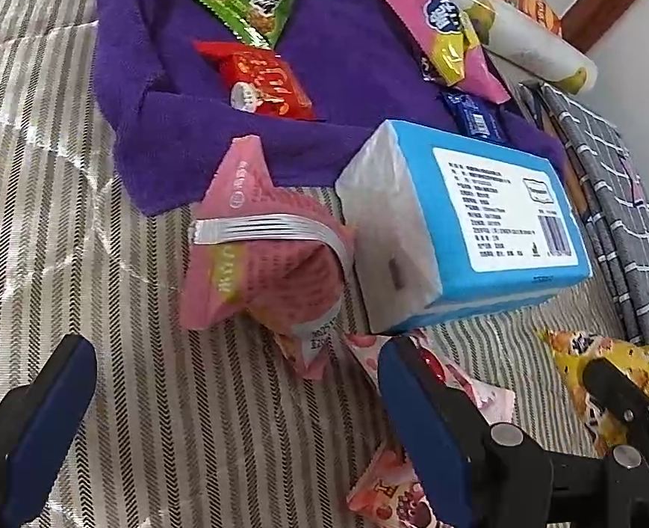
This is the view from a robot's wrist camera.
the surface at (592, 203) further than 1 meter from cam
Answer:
no
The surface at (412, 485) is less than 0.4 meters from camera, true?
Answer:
yes
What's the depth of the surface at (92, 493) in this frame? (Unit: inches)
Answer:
5 inches
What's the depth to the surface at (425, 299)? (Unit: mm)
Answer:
193 millimeters
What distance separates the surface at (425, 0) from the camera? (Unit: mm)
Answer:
331 millimeters
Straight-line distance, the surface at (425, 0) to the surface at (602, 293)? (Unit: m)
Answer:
0.31 meters
